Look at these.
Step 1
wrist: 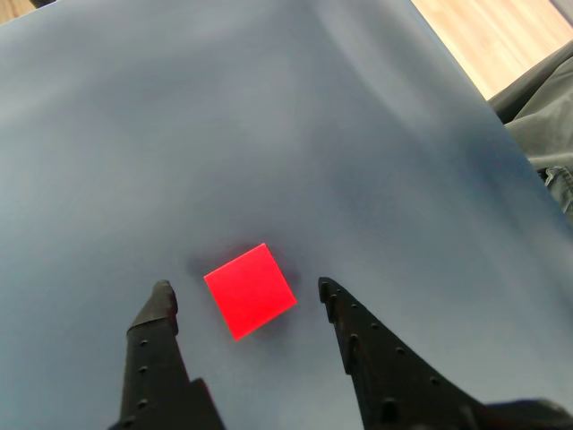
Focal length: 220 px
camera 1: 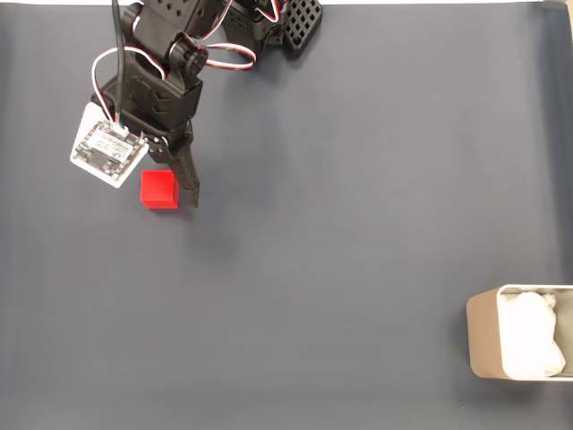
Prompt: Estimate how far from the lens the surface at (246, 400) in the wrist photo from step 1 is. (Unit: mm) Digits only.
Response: 138

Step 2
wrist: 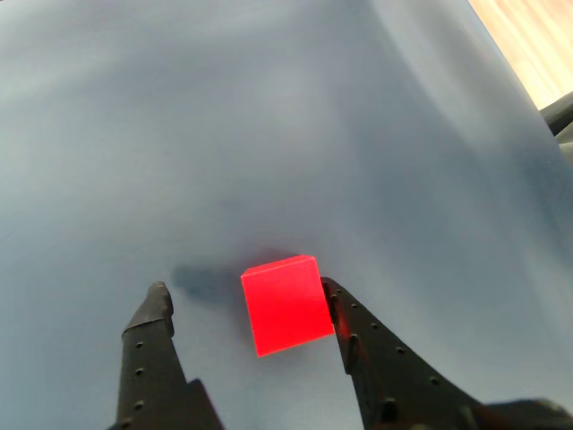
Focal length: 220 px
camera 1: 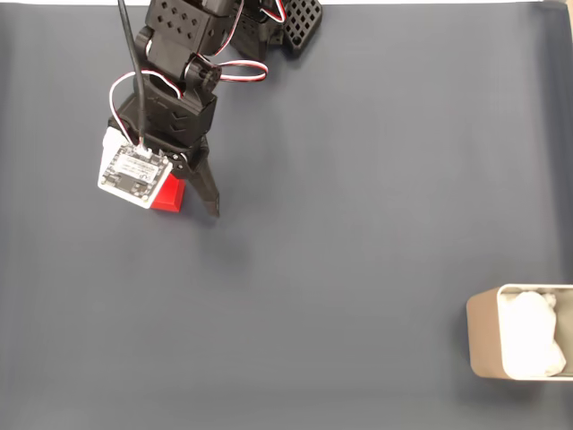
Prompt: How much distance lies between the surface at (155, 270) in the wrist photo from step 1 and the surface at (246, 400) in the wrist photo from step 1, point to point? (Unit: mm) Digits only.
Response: 100

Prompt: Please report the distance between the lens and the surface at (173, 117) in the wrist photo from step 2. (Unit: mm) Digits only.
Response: 137

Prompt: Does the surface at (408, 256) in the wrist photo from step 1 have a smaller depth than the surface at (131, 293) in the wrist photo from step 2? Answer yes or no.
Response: no

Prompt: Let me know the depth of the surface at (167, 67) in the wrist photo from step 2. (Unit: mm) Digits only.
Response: 138

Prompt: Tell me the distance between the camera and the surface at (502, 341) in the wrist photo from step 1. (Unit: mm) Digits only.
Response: 160

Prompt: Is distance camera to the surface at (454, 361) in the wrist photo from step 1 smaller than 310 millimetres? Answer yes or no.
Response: yes

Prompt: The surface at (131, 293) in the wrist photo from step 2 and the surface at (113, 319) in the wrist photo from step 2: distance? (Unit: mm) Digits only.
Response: 18

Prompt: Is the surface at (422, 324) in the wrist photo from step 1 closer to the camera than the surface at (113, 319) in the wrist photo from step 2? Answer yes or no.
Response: no

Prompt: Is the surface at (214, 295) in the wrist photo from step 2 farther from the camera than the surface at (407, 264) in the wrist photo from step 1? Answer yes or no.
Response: no

